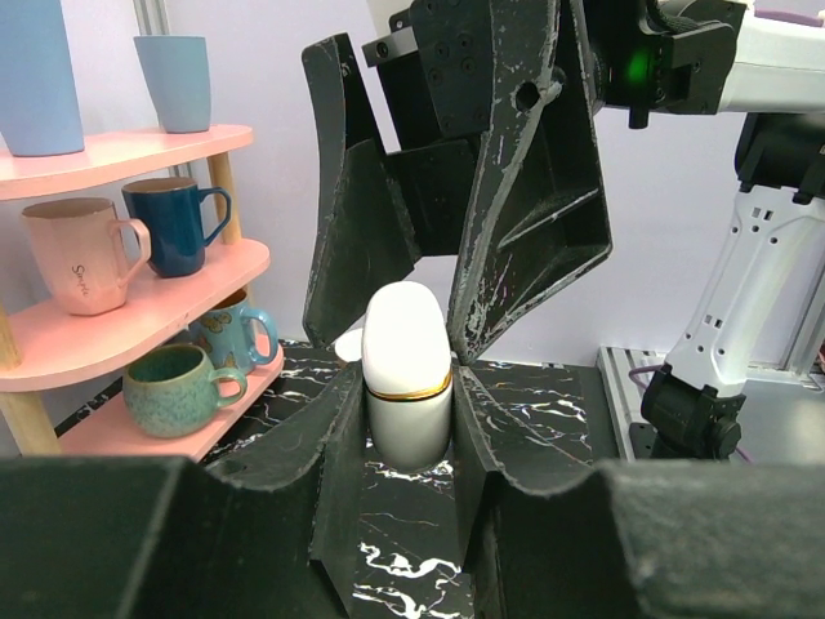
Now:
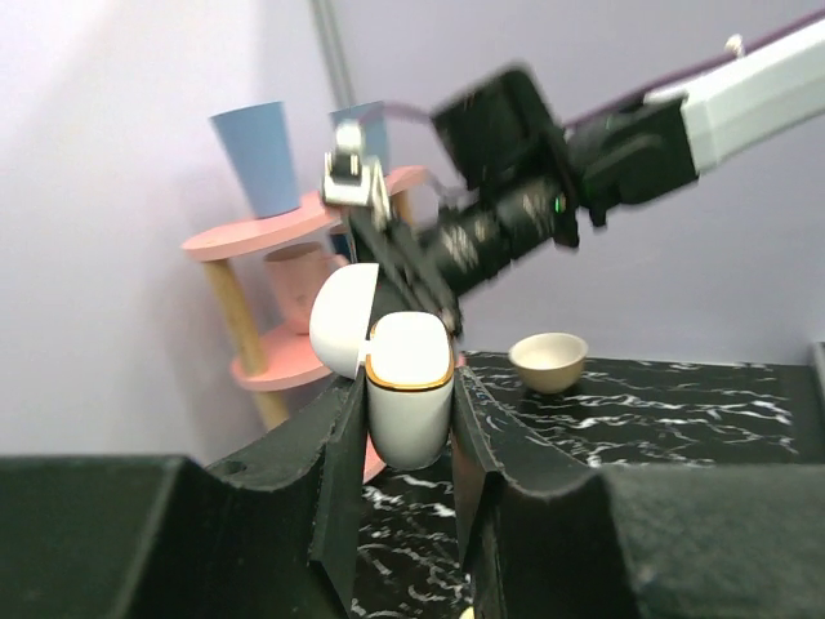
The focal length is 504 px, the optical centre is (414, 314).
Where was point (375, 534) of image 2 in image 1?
hidden
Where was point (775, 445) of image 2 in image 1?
[576, 442]
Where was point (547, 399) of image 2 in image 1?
hidden
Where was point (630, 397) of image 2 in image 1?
hidden
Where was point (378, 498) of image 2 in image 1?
hidden
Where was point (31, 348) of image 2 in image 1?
out of view
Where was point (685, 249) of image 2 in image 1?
hidden
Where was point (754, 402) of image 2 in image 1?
[558, 402]
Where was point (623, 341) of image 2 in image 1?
hidden
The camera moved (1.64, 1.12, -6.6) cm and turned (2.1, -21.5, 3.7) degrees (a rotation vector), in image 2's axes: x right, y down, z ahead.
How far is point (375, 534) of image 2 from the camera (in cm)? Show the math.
Same point in image 1: hidden, so can't triangulate
Depth by eye ≈ 59.5 cm
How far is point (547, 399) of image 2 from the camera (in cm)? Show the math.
Same point in image 1: hidden, so can't triangulate
Depth by eye ≈ 77.2 cm
